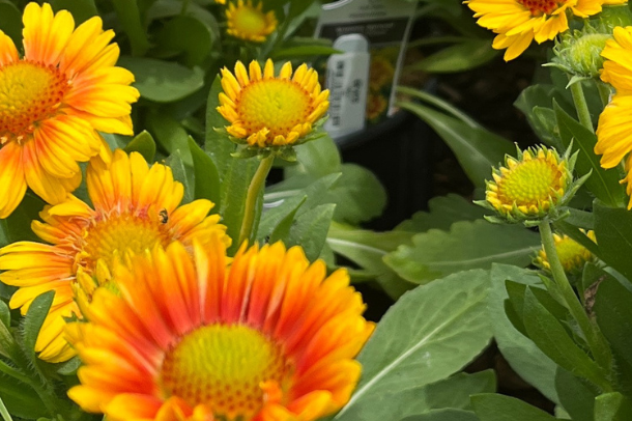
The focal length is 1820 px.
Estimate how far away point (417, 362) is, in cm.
61.5
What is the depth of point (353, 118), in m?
0.80
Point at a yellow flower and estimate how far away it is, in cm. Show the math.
Pixel: (221, 348)
Edge pixels: (82, 360), (371, 333)
Span in pixels = √((371 - 82)² + (360 - 333)²) = 290 px
Actual span ≈ 6.4 cm
Distance from the camera = focal length × actual span / span in pixels = 1820 × 6.4 / 290 = 40.2 cm
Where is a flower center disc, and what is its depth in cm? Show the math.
Pixel: (223, 369)
Edge pixels: (162, 370), (288, 367)
Span in pixels = √((288 - 162)² + (370 - 367)²) = 126 px
Actual span ≈ 2.8 cm
Distance from the camera = focal length × actual span / span in pixels = 1820 × 2.8 / 126 = 40.4 cm
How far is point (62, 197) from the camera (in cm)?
53.1
